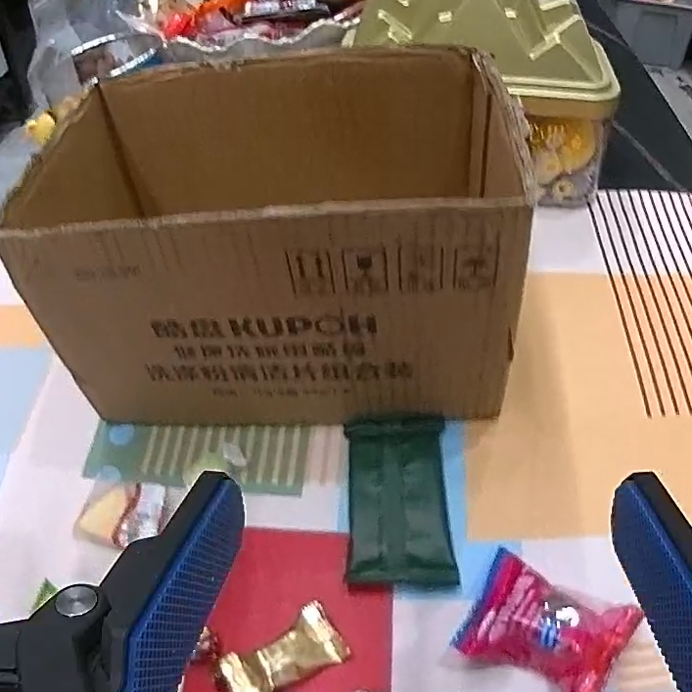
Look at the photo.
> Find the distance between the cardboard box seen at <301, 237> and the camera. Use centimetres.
21.8
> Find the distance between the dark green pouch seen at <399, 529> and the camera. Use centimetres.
27.5
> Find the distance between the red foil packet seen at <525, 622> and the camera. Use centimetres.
22.2
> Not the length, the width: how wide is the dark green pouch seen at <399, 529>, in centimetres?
4.8
